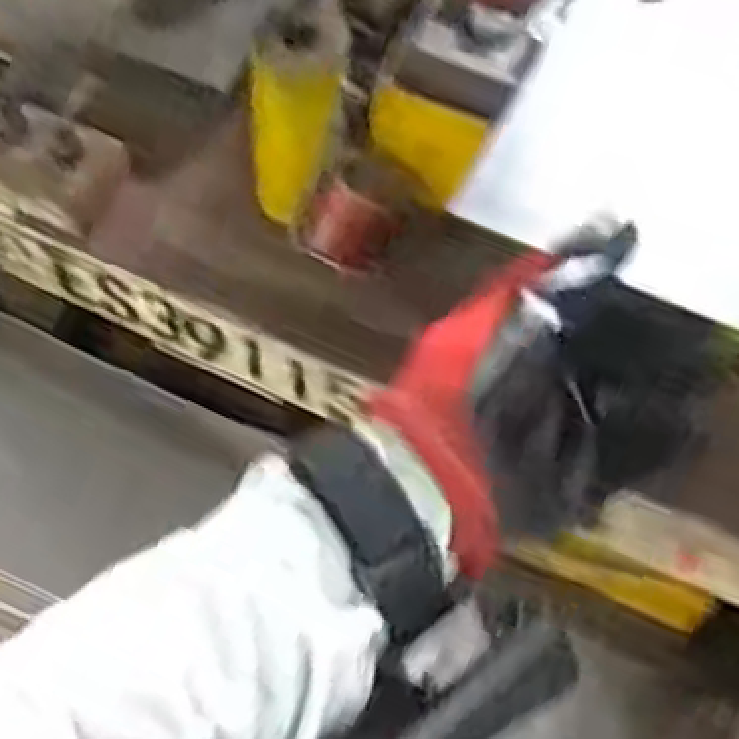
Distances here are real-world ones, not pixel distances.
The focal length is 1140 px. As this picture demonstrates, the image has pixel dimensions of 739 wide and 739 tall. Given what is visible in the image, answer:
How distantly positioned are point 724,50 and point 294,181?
18.7 centimetres

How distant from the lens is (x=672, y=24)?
1.725ft

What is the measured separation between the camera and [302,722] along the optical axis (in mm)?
321

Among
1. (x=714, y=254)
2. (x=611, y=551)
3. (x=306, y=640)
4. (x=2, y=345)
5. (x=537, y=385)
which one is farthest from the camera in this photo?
(x=2, y=345)

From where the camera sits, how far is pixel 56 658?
0.950 ft

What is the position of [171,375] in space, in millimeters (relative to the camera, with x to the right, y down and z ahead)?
(-125, 4, 720)

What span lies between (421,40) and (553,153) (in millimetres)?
77

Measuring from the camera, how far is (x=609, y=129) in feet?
1.631

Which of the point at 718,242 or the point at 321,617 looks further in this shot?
the point at 718,242

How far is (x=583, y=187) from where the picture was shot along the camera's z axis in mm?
485

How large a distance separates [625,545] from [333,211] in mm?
199

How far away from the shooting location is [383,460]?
13.73 inches

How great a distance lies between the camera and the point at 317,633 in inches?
12.60

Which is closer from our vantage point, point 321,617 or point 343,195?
point 321,617

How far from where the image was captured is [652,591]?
0.573 m

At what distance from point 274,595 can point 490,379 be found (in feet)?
0.339

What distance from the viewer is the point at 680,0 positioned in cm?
53.4

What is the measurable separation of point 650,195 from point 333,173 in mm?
137

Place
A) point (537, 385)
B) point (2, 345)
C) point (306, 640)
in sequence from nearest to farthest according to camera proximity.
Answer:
point (306, 640)
point (537, 385)
point (2, 345)

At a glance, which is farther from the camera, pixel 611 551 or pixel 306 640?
pixel 611 551

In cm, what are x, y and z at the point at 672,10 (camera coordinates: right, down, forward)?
(12.6, -14.9, 53.0)

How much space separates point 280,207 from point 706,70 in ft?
0.618

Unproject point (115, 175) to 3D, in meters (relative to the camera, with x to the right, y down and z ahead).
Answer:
(-0.121, -0.091, 0.550)
